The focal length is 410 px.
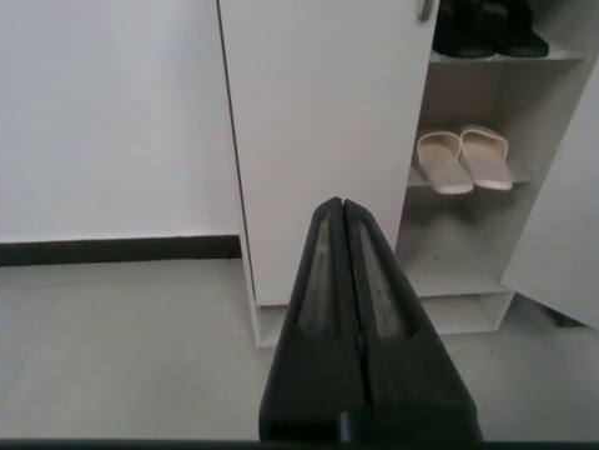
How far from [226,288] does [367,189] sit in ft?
1.588

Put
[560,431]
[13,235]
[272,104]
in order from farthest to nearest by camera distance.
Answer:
[13,235] → [560,431] → [272,104]

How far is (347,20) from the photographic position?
0.502 metres

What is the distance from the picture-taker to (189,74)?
78.5 centimetres

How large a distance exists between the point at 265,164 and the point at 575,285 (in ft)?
1.949

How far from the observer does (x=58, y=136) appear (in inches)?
33.63

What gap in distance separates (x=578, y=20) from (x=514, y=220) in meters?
0.341

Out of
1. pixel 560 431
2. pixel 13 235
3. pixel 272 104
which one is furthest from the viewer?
pixel 13 235

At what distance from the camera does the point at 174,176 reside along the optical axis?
92.3 cm

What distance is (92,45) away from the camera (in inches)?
29.43

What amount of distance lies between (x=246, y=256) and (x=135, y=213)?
0.381 m

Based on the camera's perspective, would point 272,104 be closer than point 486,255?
Yes

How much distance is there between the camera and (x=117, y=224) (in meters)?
0.998

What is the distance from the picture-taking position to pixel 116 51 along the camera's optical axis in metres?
0.756

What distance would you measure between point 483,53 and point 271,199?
1.259 ft

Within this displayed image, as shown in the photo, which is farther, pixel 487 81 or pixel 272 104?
pixel 487 81

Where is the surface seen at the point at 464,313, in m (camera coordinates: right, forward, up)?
(0.380, 0.918, -0.202)

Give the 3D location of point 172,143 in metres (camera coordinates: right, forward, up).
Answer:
(-0.268, 0.871, 0.174)

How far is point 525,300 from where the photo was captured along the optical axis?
959 mm

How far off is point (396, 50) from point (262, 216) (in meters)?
0.331

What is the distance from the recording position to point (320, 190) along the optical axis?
678mm

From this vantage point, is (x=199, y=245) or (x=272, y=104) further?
(x=199, y=245)

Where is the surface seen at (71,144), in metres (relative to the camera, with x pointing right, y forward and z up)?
(-0.479, 0.865, 0.170)
